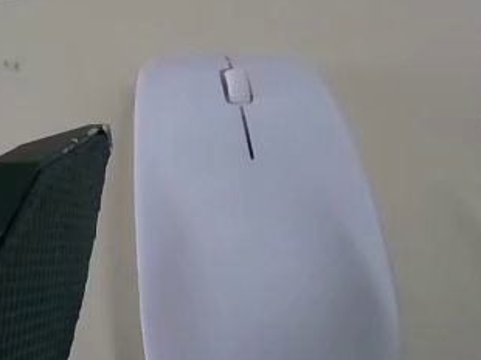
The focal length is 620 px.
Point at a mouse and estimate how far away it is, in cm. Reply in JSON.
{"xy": [269, 306], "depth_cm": 13.2}
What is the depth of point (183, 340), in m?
0.126
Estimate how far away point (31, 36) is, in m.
0.216
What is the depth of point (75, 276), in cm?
8.4
